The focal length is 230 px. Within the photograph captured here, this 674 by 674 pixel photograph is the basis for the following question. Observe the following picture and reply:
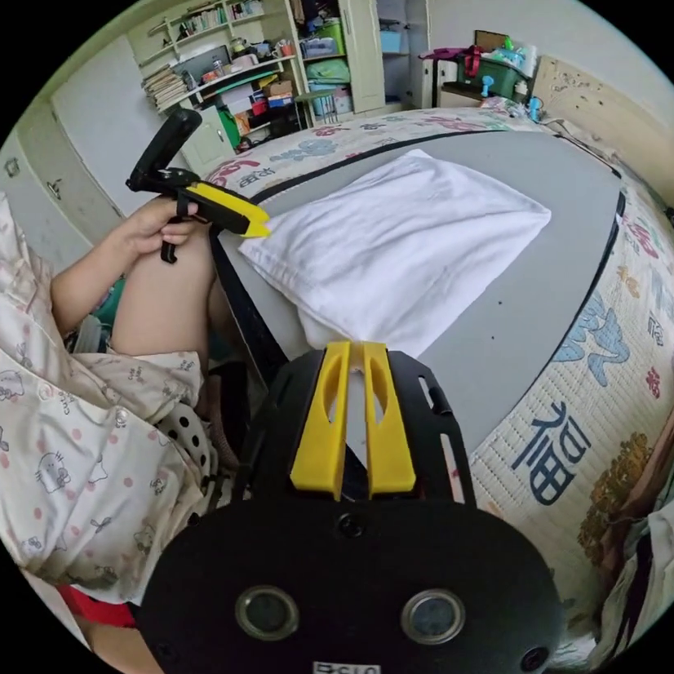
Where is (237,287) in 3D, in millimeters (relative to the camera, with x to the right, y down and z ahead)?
(-145, -72, 314)

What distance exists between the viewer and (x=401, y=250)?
0.897 ft

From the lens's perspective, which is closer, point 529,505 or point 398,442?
point 398,442

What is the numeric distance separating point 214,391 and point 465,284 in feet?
1.76

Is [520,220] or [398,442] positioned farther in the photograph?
[520,220]

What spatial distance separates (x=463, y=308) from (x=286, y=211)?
0.34 m

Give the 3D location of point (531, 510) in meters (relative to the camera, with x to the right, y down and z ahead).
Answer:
(0.200, 0.179, 0.139)

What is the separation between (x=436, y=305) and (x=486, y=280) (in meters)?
0.08

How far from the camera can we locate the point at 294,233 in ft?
1.03

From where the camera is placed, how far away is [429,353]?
0.724 feet

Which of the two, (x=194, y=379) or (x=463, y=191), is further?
(x=194, y=379)

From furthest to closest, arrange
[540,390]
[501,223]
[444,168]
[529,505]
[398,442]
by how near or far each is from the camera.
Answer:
[444,168] > [501,223] > [540,390] > [529,505] > [398,442]

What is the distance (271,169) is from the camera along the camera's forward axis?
0.52 m

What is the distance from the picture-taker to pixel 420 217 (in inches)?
11.70

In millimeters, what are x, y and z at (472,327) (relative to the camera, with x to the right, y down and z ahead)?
(147, -12, 223)

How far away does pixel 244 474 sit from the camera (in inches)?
2.34

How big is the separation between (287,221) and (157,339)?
0.31 meters

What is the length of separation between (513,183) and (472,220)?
0.24 m

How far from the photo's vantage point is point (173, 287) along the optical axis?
36.5cm

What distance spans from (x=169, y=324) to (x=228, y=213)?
23.0 cm

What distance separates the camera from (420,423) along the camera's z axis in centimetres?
7.2

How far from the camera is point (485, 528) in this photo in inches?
1.42

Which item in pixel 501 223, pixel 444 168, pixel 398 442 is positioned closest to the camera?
pixel 398 442
